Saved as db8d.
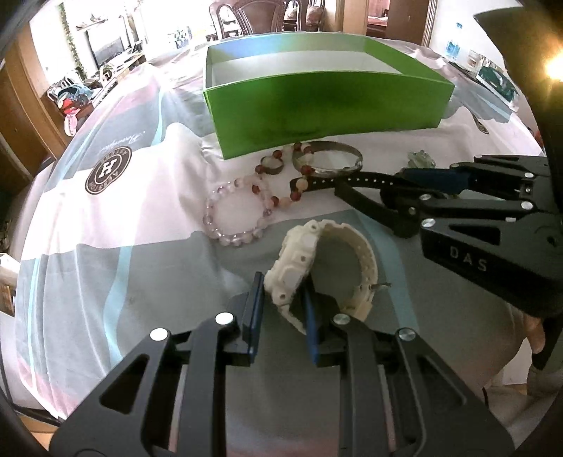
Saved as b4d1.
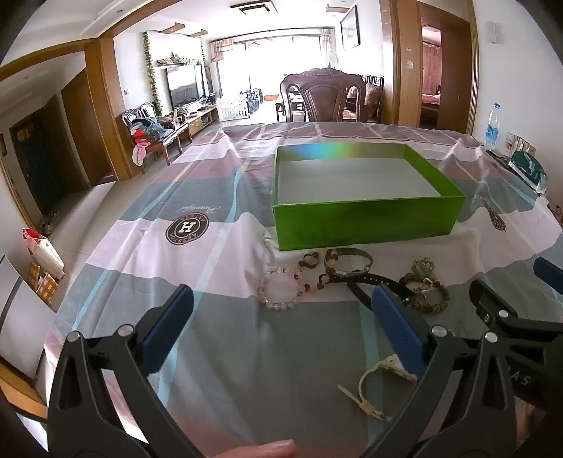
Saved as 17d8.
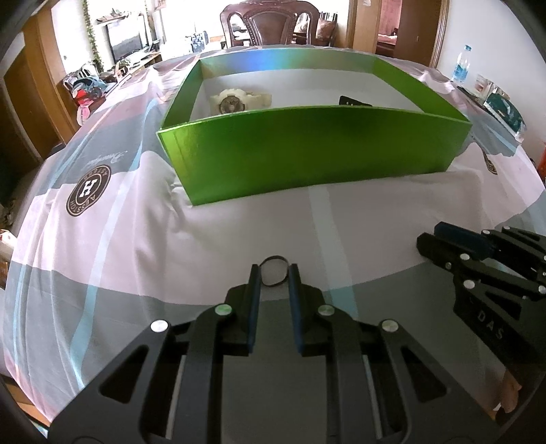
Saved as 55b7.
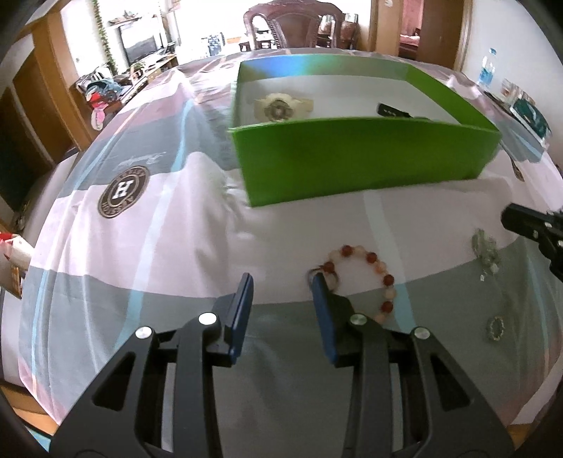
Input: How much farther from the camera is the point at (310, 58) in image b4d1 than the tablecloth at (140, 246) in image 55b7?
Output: 426.5 centimetres
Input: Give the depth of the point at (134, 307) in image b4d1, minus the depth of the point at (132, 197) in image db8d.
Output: 5.0 centimetres
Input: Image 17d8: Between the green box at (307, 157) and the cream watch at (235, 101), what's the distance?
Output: 12.4 centimetres
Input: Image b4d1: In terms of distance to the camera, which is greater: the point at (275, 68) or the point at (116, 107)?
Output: the point at (275, 68)
